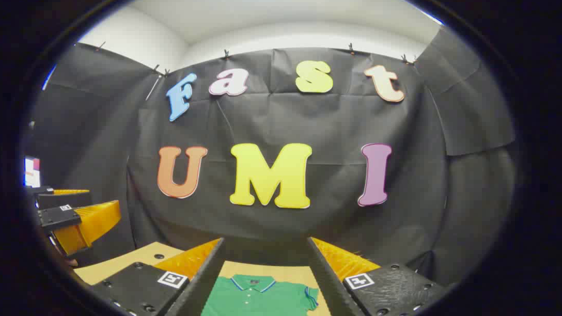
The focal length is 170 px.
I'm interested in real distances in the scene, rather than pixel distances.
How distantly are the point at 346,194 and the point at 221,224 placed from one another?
1.870 ft

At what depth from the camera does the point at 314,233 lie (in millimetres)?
645

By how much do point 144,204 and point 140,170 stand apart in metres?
0.24

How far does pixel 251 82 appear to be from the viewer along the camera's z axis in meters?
0.86

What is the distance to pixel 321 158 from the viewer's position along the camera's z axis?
0.70 metres

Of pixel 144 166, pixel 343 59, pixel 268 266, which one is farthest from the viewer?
pixel 343 59

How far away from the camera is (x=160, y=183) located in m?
0.70

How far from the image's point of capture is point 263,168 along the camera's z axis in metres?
0.71

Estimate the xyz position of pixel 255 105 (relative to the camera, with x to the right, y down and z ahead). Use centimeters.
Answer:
(-12.8, -31.0, 81.3)

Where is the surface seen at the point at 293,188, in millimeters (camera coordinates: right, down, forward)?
(54, 145, 680)

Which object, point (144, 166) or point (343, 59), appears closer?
point (144, 166)

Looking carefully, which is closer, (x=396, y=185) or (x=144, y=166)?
(x=396, y=185)

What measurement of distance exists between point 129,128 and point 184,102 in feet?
1.41

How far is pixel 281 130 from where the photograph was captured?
29.91 inches

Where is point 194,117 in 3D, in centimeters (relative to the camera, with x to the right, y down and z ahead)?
(-48.2, -26.5, 82.1)

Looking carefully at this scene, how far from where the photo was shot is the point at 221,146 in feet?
2.48

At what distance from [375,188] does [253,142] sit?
609mm

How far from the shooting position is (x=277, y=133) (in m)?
0.75

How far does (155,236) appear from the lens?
2.125 feet

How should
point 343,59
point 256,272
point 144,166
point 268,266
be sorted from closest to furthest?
point 256,272 < point 268,266 < point 144,166 < point 343,59

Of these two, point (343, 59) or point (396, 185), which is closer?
point (396, 185)

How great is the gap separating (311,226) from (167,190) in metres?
0.73

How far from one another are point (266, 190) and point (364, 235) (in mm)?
533
